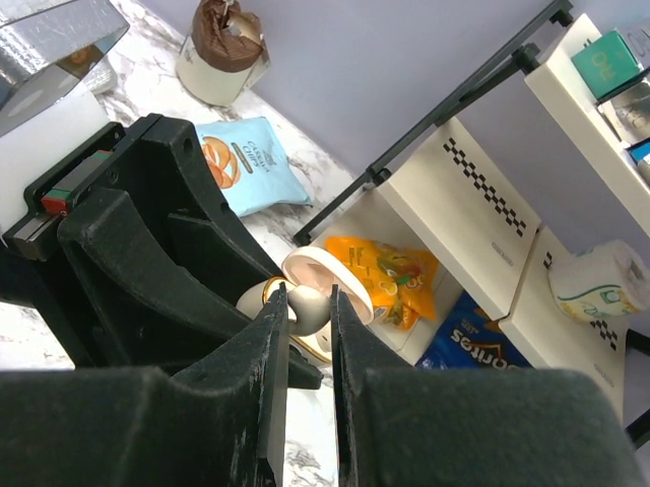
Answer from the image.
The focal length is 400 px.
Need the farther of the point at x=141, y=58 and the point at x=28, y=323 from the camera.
The point at x=141, y=58
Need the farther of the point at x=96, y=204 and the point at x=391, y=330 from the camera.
The point at x=391, y=330
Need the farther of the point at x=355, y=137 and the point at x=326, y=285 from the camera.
The point at x=355, y=137
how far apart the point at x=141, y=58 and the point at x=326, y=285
Roughly 64.6 cm
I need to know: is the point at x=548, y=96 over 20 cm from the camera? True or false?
True
